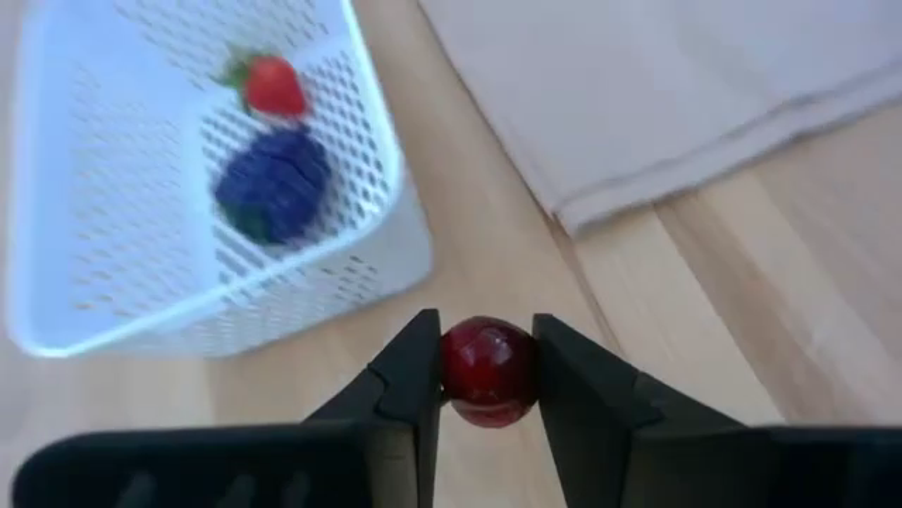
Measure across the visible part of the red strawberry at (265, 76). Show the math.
Actual size: about 3.0 cm
Edge pixels: (259, 110), (270, 55)
Size in pixels = sqrt((270 - 259)^2 + (110 - 55)^2) = 56 px
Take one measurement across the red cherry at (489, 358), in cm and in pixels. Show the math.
Actual size: about 2.2 cm
Edge pixels: (489, 318), (489, 426)
Size in pixels = 426 - 318 = 108 px
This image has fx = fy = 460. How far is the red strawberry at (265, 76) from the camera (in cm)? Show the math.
Distance from the camera = focal length * actual size / size in pixels = 460 * 3.0 / 56 = 24.6 cm
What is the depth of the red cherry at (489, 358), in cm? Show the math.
Distance from the camera = focal length * actual size / size in pixels = 460 * 2.2 / 108 = 9.4 cm
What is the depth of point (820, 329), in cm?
17.6
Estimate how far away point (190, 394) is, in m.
0.22
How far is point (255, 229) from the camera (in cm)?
20.7
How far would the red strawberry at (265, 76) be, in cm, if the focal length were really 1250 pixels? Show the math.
Distance from the camera = focal length * actual size / size in pixels = 1250 * 3.0 / 56 = 67.0 cm
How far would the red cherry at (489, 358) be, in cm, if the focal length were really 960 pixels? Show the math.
Distance from the camera = focal length * actual size / size in pixels = 960 * 2.2 / 108 = 19.6 cm
